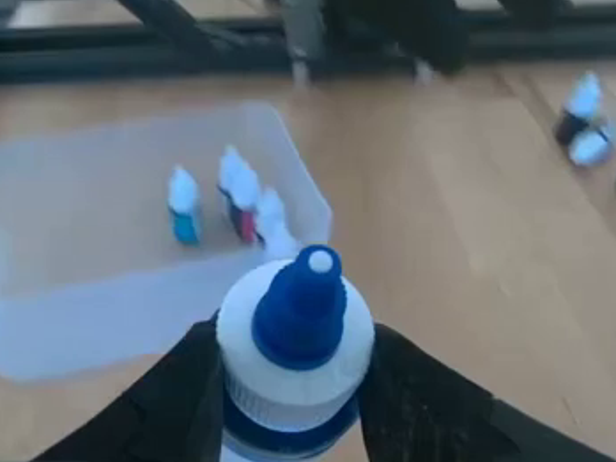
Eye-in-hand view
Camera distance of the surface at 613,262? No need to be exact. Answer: About 0.35 m
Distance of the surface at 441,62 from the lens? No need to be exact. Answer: About 0.16 m
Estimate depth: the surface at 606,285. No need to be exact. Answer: About 0.34 m
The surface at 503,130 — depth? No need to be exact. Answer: About 0.45 m
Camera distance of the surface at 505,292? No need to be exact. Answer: About 0.33 m
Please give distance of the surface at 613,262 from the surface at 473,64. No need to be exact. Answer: About 0.24 m
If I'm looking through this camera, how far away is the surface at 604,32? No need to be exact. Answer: About 0.54 m
